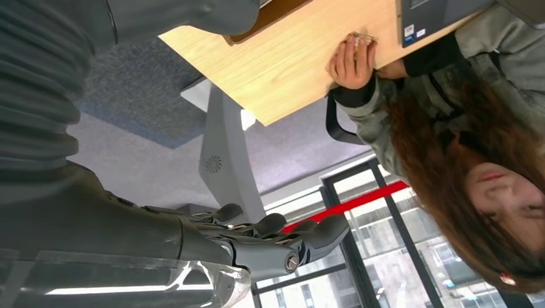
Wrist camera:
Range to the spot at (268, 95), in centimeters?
Close to 69.0 cm.

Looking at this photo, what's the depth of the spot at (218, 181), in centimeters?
161.1 cm.

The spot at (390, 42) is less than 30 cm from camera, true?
no

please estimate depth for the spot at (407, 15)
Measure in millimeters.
It's about 532 mm away.

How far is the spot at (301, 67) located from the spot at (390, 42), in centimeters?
They're about 19.9 cm apart.

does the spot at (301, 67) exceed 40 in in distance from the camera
no

